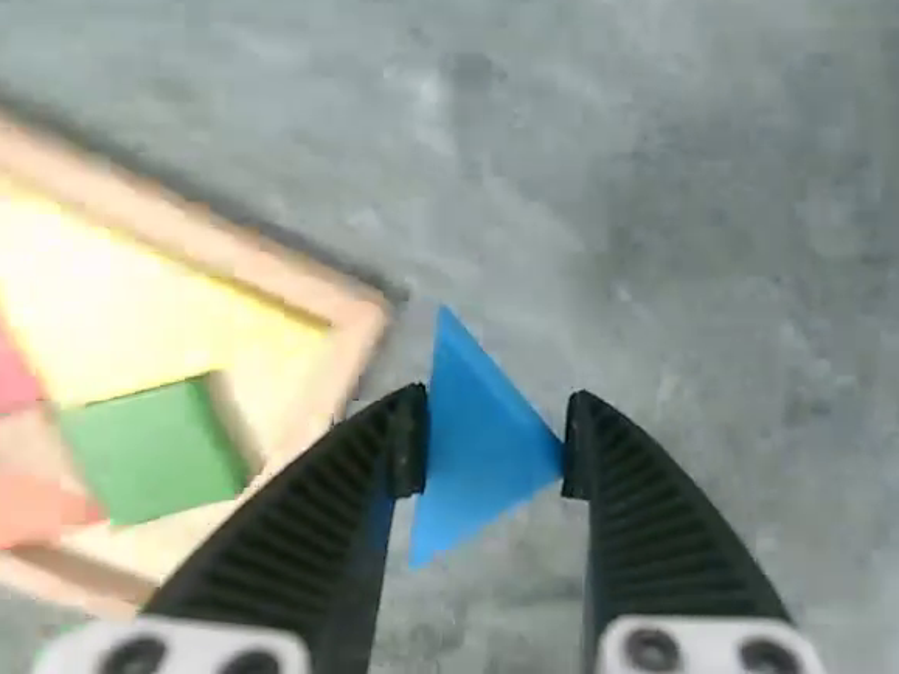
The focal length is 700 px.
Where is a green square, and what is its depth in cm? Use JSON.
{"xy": [157, 455], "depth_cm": 18.1}
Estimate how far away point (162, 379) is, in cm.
17.5
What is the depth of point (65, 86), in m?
0.161
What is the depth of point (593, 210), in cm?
17.1
